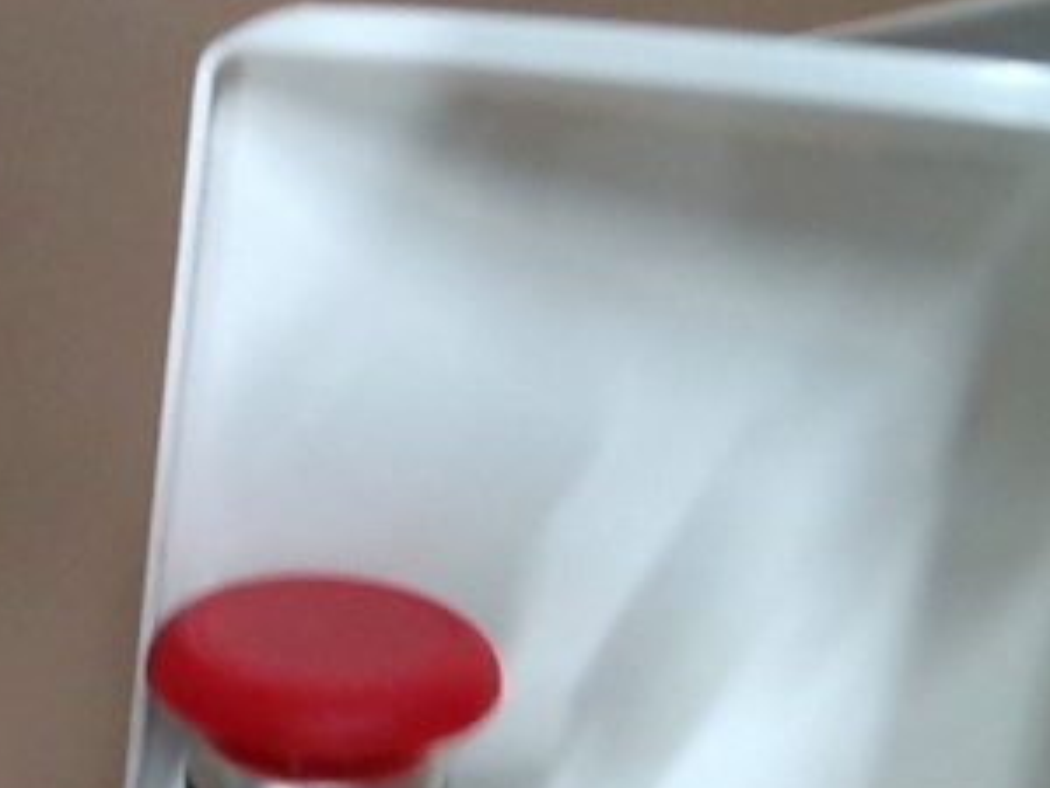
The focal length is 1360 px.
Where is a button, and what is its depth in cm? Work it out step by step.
Position in the image: (309, 674)
Opposite edges: (148, 681), (502, 681)
Apparent span = 502 − 148 = 354 px
Physical span ≈ 3.6 cm
Depth = focal length × physical span / apparent span = 1360 × 3.6 / 354 = 13.8 cm
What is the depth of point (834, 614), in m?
0.160
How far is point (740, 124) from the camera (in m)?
0.143
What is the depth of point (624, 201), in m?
0.147
